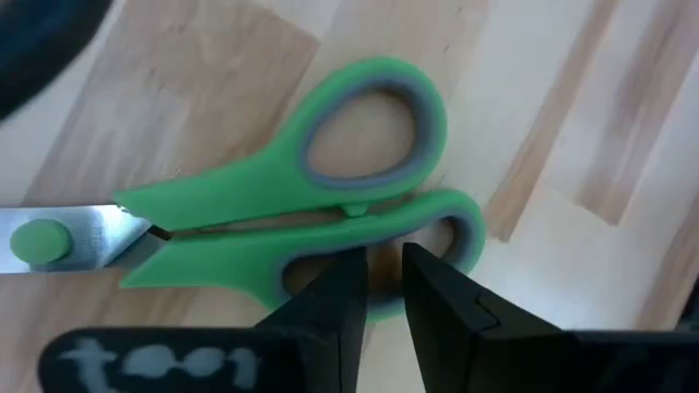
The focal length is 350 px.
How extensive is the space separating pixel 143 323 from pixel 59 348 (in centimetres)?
5.5

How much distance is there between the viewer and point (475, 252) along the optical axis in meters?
0.10

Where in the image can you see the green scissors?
(295,207)

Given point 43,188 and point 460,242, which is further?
point 460,242

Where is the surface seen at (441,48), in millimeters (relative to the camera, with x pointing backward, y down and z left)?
(-85, -36, -22)

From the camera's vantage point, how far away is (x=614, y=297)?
4.28 inches

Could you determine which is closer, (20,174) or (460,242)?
(20,174)

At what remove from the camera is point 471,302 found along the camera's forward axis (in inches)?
2.69

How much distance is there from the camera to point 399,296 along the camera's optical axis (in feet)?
0.32

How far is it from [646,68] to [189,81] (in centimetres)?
11.9

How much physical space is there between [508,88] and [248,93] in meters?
0.06

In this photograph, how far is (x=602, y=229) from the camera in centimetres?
10.3

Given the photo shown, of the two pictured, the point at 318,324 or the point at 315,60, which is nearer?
the point at 318,324

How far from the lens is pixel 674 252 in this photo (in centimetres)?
11.0

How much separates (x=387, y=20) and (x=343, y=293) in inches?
2.44

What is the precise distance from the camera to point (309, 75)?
0.263ft

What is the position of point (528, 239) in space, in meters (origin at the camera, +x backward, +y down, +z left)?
(-0.099, 0.011, -0.049)

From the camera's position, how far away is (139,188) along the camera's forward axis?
7.8cm
